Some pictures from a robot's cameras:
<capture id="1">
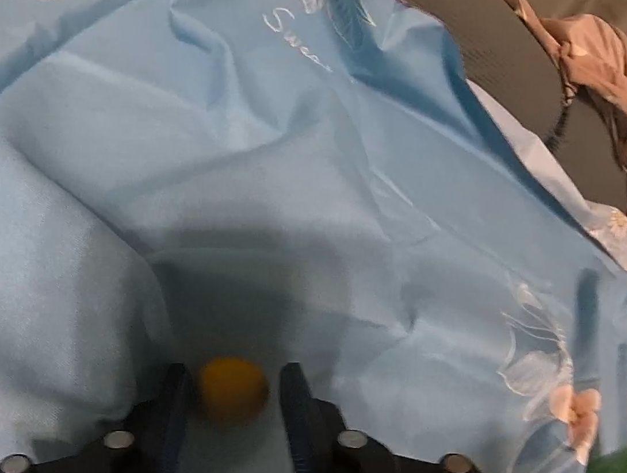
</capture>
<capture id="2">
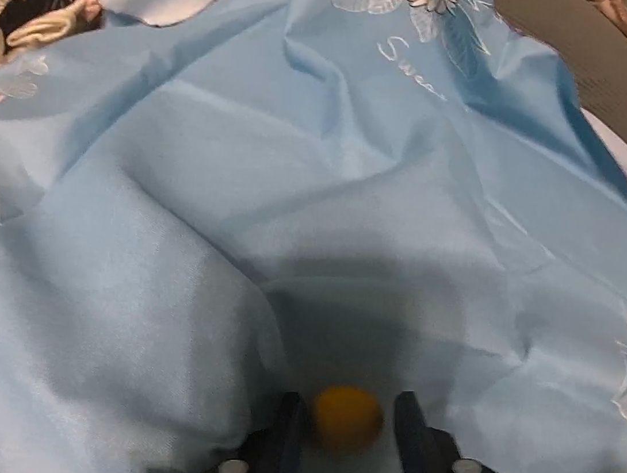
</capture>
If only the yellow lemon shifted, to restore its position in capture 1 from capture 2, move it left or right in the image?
left
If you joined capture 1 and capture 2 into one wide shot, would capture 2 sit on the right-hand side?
no
